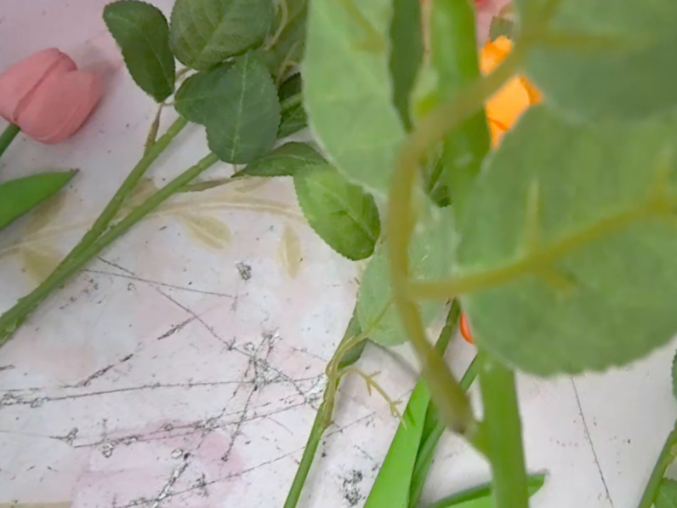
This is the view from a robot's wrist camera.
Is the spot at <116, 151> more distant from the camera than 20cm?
Yes
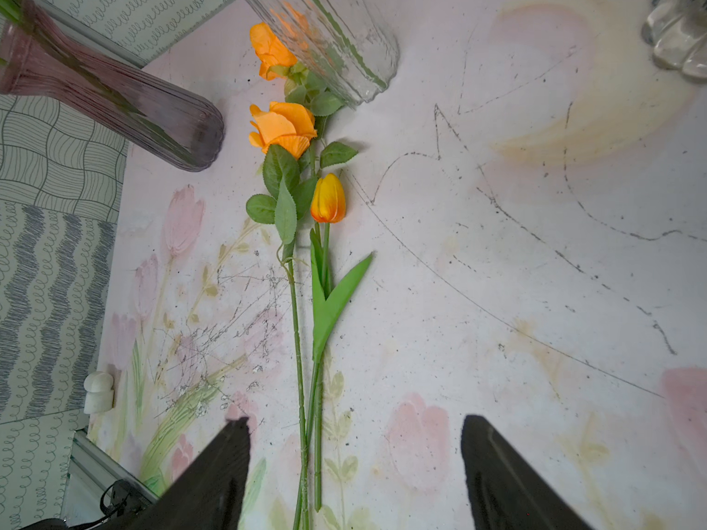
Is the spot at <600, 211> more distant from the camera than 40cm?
No
